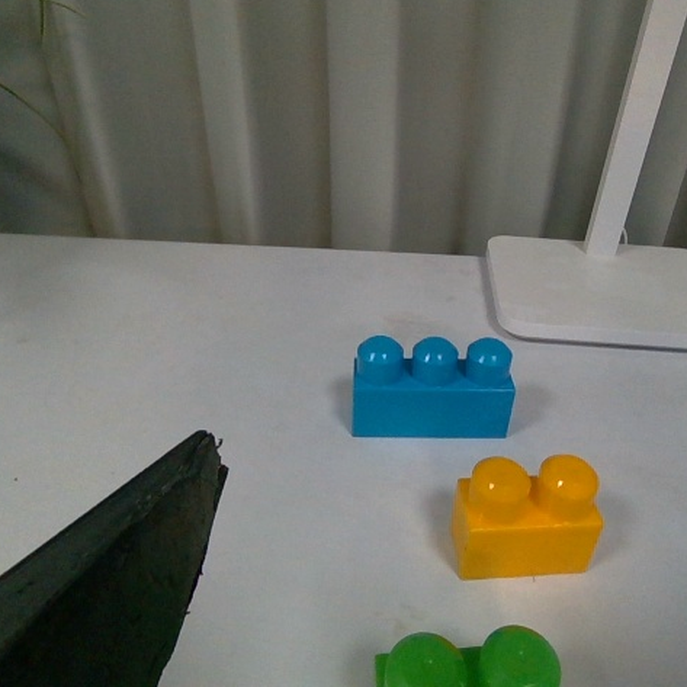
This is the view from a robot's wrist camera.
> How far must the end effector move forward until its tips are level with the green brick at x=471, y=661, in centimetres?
4.1 centimetres
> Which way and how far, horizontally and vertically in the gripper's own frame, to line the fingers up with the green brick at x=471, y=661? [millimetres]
right: 15 millimetres, then down: 131 millimetres
